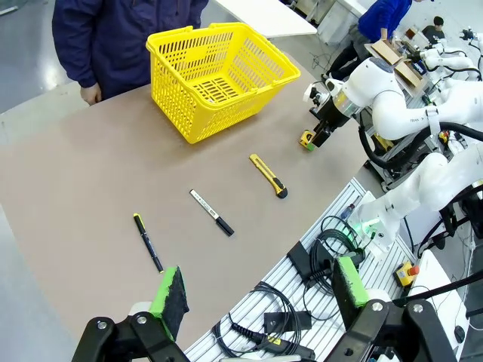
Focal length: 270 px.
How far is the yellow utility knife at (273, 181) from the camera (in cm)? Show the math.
Actual span ≈ 14.3 cm
Edge pixels: (253, 154), (285, 196)
Span in pixels = √((285 − 253)² + (196 − 154)²) = 53 px
Depth = focal length × actual span ÷ span in pixels = 270 × 14.3 ÷ 53 = 72.8 cm
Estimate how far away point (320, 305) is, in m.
0.770
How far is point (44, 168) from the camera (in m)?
0.499
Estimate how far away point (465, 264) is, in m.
2.520
